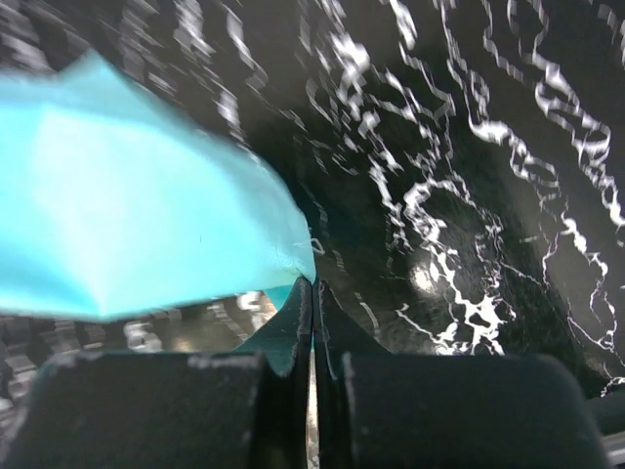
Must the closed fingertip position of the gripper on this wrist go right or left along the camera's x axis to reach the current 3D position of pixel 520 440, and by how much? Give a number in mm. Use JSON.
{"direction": "right", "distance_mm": 18}

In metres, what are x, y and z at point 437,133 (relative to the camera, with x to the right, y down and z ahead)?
(0.103, -0.090, 0.327)

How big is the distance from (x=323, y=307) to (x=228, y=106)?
0.31m

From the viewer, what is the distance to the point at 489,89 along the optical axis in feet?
1.04

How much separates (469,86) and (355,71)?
0.322 ft

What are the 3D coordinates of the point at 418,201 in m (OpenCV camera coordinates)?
(0.088, -0.032, 0.332)

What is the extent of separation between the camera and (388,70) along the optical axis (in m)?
0.34

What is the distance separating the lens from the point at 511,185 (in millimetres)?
315

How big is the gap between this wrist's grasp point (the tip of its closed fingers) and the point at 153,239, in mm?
136

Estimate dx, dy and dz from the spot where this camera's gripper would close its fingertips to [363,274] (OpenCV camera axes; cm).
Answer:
(4.4, 1.2, 19.4)

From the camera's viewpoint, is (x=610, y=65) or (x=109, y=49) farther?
(x=109, y=49)

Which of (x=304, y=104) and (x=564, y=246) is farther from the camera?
(x=304, y=104)

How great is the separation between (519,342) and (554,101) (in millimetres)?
200

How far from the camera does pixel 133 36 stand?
0.39 meters

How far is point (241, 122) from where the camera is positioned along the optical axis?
36.6 centimetres

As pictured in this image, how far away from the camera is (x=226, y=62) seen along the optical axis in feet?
1.21

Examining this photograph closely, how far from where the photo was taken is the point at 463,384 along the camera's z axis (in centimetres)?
3.3

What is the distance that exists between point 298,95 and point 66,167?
0.20 m

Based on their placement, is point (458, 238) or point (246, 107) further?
point (246, 107)

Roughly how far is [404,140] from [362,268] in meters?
0.12

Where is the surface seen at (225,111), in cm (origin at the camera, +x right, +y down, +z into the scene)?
(-8.9, -12.3, 36.9)

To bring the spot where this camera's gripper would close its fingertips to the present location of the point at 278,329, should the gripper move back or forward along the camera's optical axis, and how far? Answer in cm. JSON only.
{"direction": "back", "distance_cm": 5.4}

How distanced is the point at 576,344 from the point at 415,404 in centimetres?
35.0

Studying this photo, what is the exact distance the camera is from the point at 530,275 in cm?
31.4

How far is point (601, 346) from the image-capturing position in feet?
0.99
